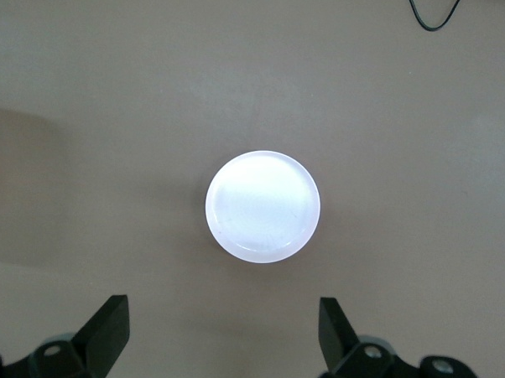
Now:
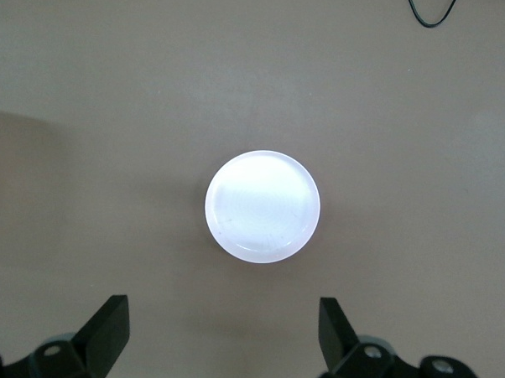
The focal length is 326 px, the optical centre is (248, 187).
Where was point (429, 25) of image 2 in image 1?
[430, 29]
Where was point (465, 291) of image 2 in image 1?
[463, 293]
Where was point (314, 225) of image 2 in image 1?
[314, 225]
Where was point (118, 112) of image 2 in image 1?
[120, 111]
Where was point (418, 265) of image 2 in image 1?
[416, 267]
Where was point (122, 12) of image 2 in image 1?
[125, 11]
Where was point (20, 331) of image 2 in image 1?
[19, 328]
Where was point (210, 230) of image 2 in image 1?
[211, 230]
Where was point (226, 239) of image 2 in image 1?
[226, 238]
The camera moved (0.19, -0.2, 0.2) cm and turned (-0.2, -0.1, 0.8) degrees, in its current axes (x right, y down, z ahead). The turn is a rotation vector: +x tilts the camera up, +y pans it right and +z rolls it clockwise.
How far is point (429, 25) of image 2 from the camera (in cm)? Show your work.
In image 1: (430, 29)
Lens distortion: small
With the camera's turn undone = (430, 29) rotated by (0.2, 0.1, -0.8) degrees = (429, 25)
Parallax in x = 429 − 429 = 0 px, too small to triangulate
Depth ≈ 50.2 cm
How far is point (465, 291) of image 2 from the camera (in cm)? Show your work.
In image 1: (463, 293)
Lens distortion: small
With the camera's turn undone = (463, 293) rotated by (0.2, 0.1, -0.8) degrees = (465, 289)
Parallax in y = 289 − 291 = -2 px, too small to triangulate
Depth ≈ 56.2 cm
